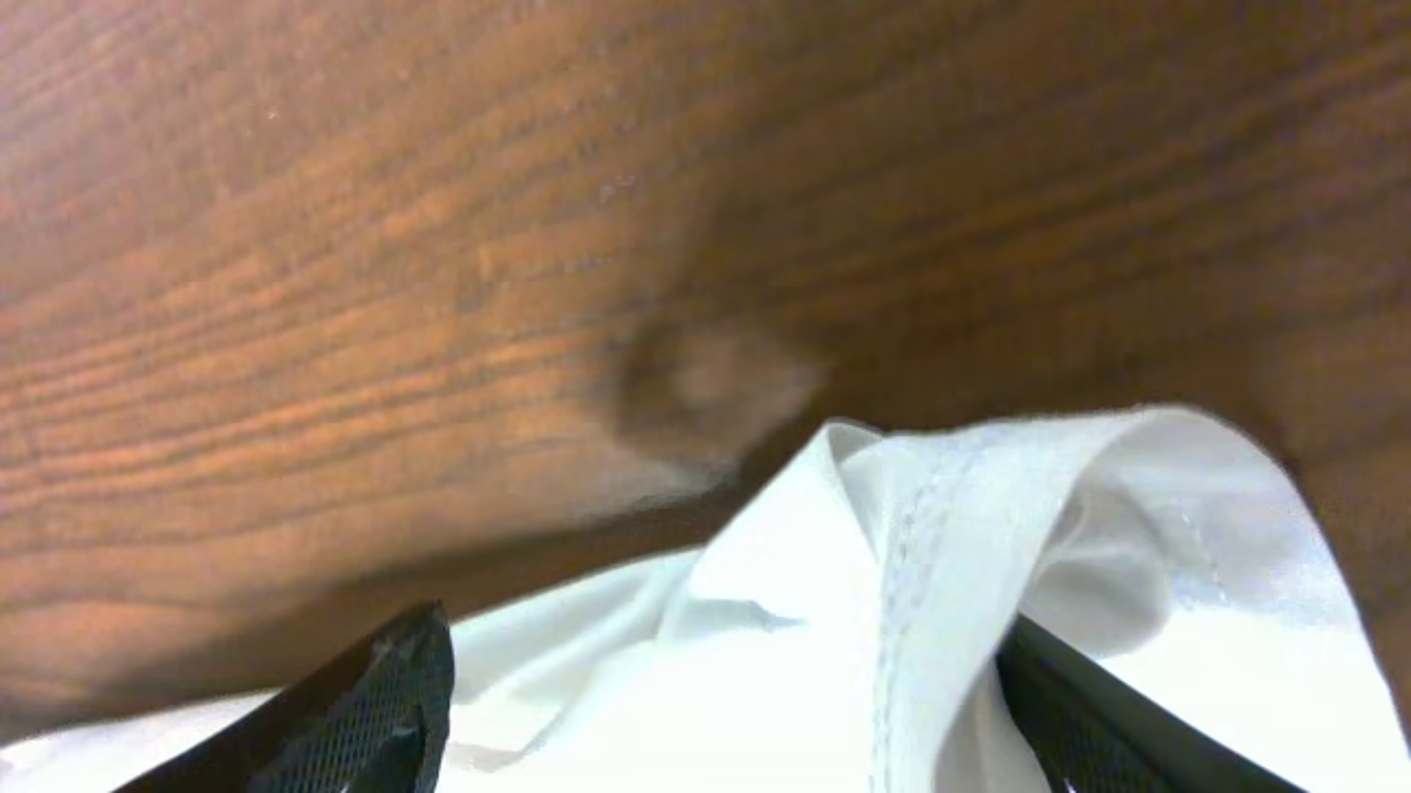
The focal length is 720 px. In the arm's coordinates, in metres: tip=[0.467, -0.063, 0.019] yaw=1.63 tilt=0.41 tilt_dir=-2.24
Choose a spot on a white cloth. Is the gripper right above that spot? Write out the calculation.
White cloth: pixel (761, 661)
Spot straight below the gripper: (743, 585)
Gap right in the picture ≈ 0.003 m
Gap up in the picture ≈ -0.014 m
Picture right, in the arm's axes = (cos(yaw), sin(yaw)) = (cos(1.63), sin(1.63)) = (-0.059, 0.998)
Picture up, in the arm's axes = (-sin(yaw), cos(yaw)) = (-0.998, -0.059)
Move = gap right × picture right + gap up × picture up = 0.003 × (-0.059, 0.998) + (-0.014) × (-0.998, -0.059) = (0.014, 0.004) m
New position = tip + move = (0.467, -0.063) + (0.014, 0.004) = (0.481, -0.059) m
Length of the move = √(0.014² + 0.004²) = 0.015 m
Lined up (within 0.02 m)? 0.015 < 0.02, so yes
